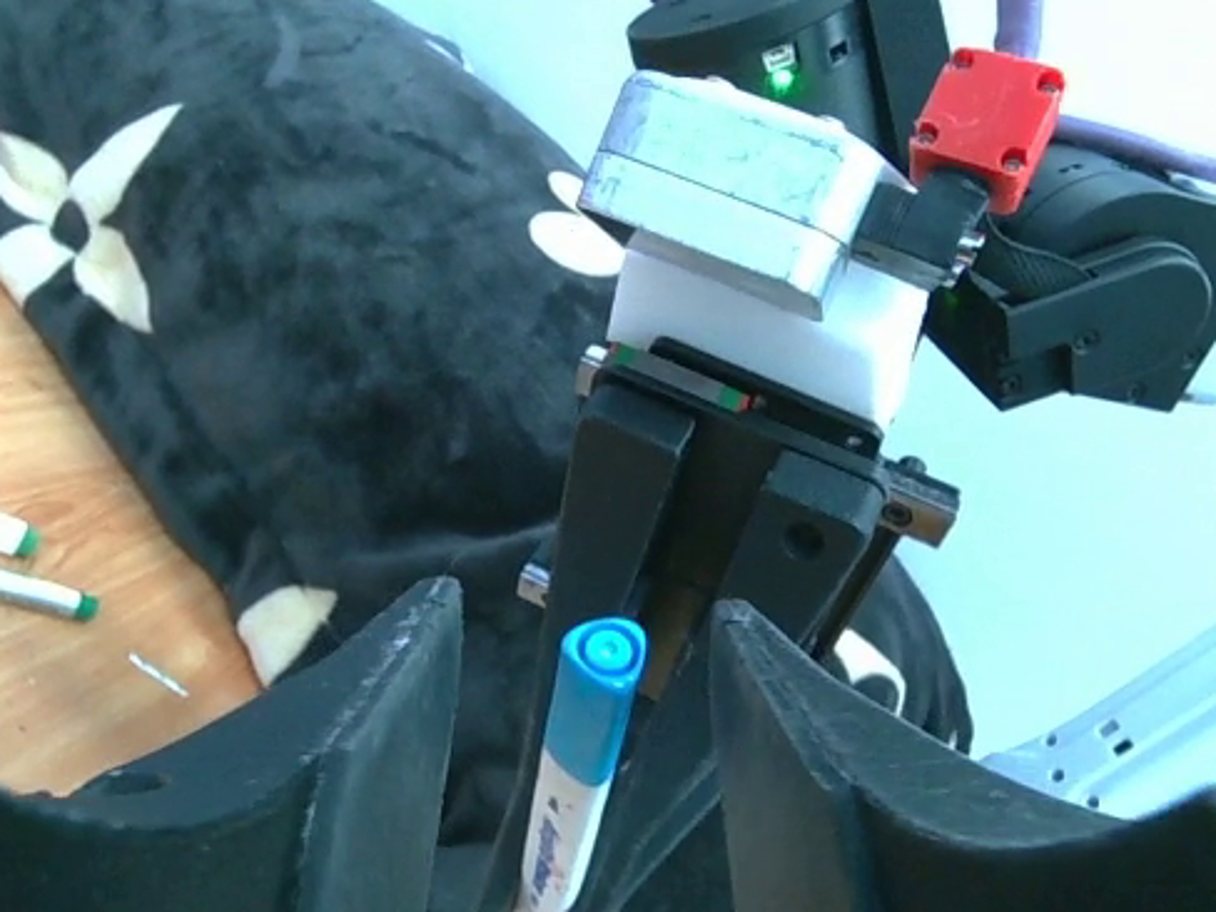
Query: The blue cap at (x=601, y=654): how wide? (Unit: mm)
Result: roughly 12 millimetres
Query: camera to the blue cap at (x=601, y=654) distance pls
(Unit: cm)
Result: roughly 14 centimetres
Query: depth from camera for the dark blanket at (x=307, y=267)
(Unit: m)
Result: roughly 0.42 metres
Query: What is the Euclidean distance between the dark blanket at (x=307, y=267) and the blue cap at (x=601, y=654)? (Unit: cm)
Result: roughly 33 centimetres
